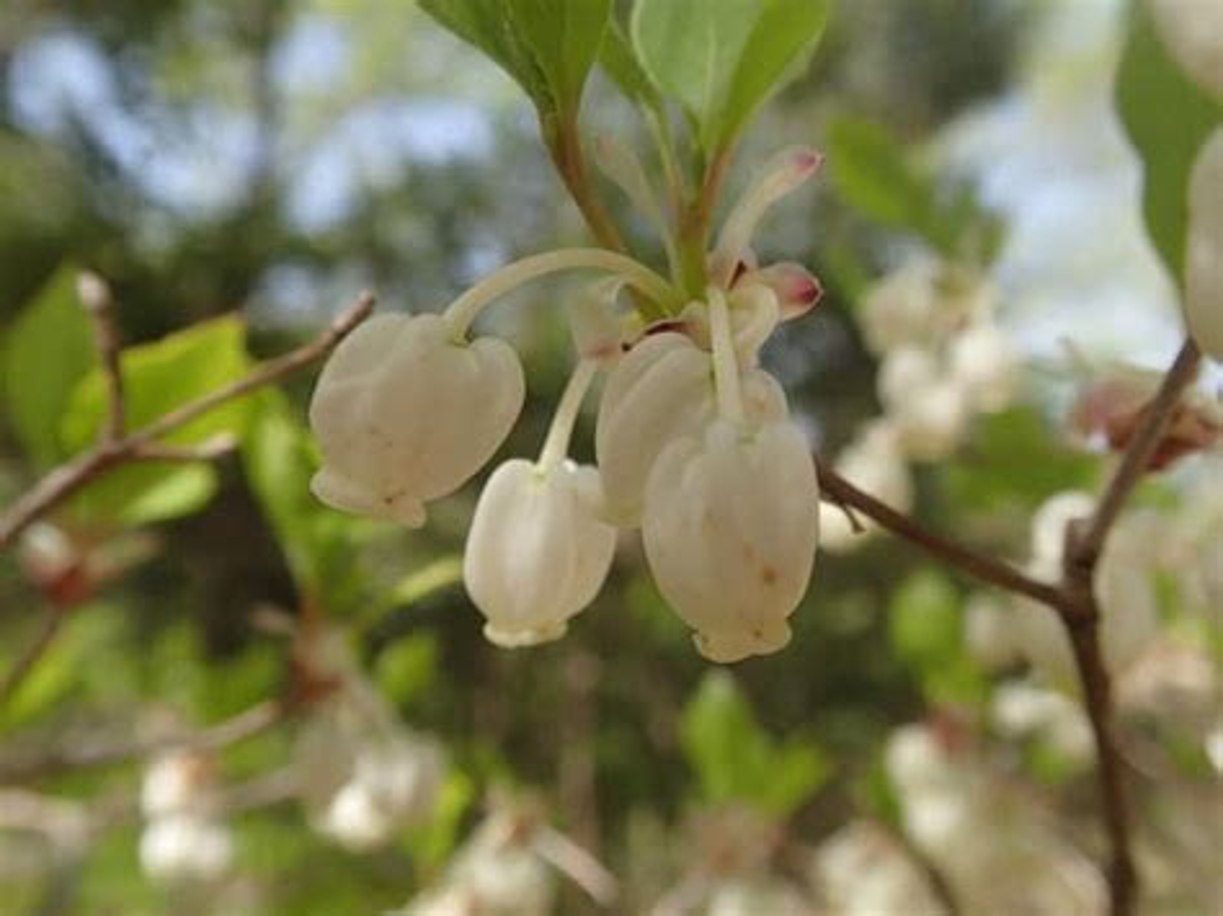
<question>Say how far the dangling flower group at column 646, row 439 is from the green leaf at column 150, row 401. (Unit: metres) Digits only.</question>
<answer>0.077</answer>
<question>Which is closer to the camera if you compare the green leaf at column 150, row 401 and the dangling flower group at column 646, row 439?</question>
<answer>dangling flower group</answer>
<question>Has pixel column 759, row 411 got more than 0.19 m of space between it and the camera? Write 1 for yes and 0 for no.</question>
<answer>0</answer>
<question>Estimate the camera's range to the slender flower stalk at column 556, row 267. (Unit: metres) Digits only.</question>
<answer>0.097</answer>
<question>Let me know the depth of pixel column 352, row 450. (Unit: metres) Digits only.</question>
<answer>0.095</answer>
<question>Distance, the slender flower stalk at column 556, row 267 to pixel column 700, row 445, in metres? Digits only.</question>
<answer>0.011</answer>
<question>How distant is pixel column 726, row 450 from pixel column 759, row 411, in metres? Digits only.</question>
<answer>0.004</answer>
